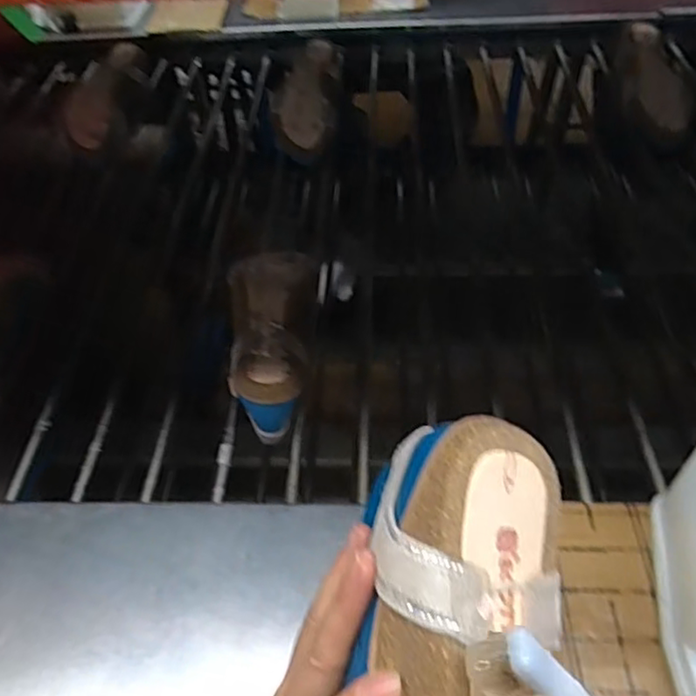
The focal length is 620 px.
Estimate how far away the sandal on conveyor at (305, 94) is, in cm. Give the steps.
Endpoints: (313, 39), (303, 164)
Physical size ≈ 19.4 cm
Apparent size = √((313 - 303)² + (164 - 39)²) = 125 px
Depth = focal length × physical size / apparent size = 620 × 19.4 / 125 = 96.2 cm
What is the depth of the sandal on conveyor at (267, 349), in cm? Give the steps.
Endpoints: (273, 252), (273, 444)
Physical size ≈ 19.8 cm
Apparent size = 444 - 252 = 192 px
Depth = focal length × physical size / apparent size = 620 × 19.8 / 192 = 63.9 cm
